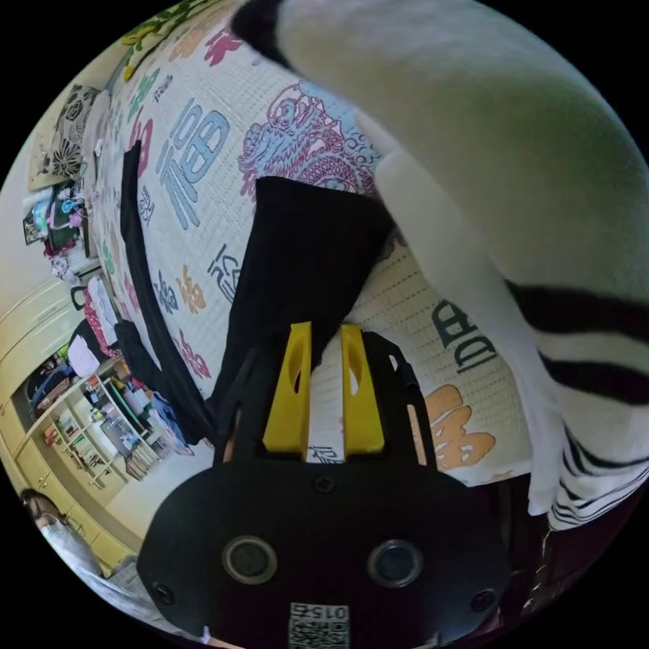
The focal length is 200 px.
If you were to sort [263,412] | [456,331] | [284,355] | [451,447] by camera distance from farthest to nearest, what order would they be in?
[451,447] > [456,331] > [284,355] > [263,412]

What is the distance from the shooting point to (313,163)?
11.4cm

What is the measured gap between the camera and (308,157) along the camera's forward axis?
113mm

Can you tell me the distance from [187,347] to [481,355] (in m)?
0.418

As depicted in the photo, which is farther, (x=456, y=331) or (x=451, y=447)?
(x=451, y=447)

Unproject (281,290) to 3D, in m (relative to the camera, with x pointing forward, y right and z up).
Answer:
(0.168, -0.036, 0.029)

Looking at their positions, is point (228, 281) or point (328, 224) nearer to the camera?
point (328, 224)

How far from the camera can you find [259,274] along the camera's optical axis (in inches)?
6.70

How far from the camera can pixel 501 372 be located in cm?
12.2

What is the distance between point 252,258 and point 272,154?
0.088 metres

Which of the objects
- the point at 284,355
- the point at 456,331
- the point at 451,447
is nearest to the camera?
the point at 284,355

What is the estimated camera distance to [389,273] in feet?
0.426

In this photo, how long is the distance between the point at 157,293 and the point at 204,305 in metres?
0.165

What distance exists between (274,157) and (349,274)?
10.8cm

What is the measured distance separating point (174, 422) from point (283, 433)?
0.791 metres

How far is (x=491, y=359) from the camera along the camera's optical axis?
12.2 cm

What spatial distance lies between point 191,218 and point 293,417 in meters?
0.234

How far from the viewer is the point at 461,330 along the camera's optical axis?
124 mm

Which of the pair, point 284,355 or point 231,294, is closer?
point 284,355

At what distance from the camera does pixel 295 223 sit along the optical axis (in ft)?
0.455

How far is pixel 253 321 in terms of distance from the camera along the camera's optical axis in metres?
0.199

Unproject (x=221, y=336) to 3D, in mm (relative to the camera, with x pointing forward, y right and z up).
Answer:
(246, -135, -15)

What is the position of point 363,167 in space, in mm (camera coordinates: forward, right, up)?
(104, 24, 100)
